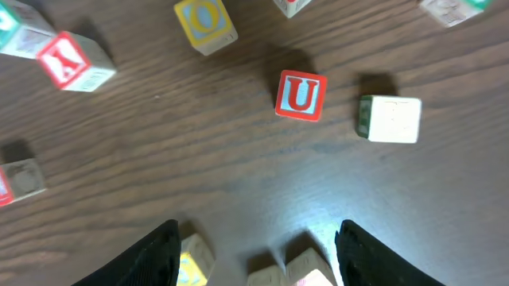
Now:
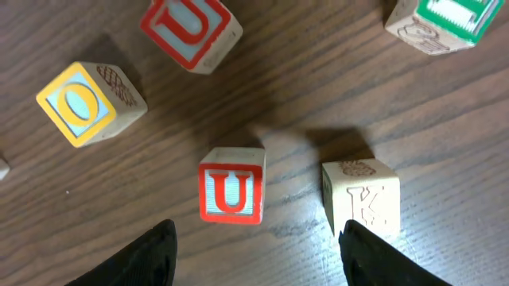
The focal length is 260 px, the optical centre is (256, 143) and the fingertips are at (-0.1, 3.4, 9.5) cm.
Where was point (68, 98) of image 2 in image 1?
[198, 10]
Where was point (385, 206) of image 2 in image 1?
[408, 117]
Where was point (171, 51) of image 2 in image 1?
out of view
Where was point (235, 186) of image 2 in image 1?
[305, 91]
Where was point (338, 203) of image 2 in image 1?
[375, 112]
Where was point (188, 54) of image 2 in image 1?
out of view
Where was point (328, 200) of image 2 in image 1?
[365, 118]
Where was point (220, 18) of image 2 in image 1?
out of view
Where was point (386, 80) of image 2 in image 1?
[415, 41]
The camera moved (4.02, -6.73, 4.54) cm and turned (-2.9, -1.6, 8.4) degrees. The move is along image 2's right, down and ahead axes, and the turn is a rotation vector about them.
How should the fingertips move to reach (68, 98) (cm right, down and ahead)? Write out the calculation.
Same point in image 1: (198, 10)
Lens distortion: small
Corrected for the turn = (198, 10) rotated by (2.9, 1.6, -8.4) degrees = (184, 4)
Parallax in x = 184 - 68 = 116 px
Pixels from centre = 184 - 256 = -72 px
Depth = (focal length · move right - pixels from centre · move ahead) / parallax = (260 · 4.02 - (-72) · 4.54) / 116 = (1045.2 - (-326.88)) / 116 = 1372.08 / 116 = 11.8 cm
Right of the camera = (x - centre x) · depth / focal length = (68 - 256) · 11.8 / 260 = -8.5 cm
Down from the camera = (y - centre y) · depth / focal length = (98 - 143) · 11.8 / 260 = -2.0 cm
Offset = (right, down, depth) - fingertips = (-8.5, -2.0, 11.8) - (-0.1, 3.4, 9.5) = (-8.4, -5.4, 2.3) cm
Between the fingers? no
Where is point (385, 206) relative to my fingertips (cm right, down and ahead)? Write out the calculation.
Same point in image 1: (408, 117)
Lens distortion: small
Corrected for the turn = (408, 117) rotated by (2.9, 1.6, -8.4) degrees = (413, 80)
Parallax in y = 80 - 206 = -126 px
Pixels from centre = 80 - 143 = -63 px
Depth = (focal length · move down - pixels from centre · move ahead) / parallax = (260 · (-6.73) - (-63) · 4.54) / (-126) = (-1749.8 - (-286.02)) / (-126) = -1463.78 / (-126) = 11.6 cm
Right of the camera = (x - centre x) · depth / focal length = (385 - 256) · 11.6 / 260 = 5.8 cm
Down from the camera = (y - centre y) · depth / focal length = (206 - 143) · 11.6 / 260 = 2.8 cm
Offset = (right, down, depth) - fingertips = (5.8, 2.8, 11.6) - (-0.1, 3.4, 9.5) = (5.9, -0.6, 2.1) cm
Between the fingers? no
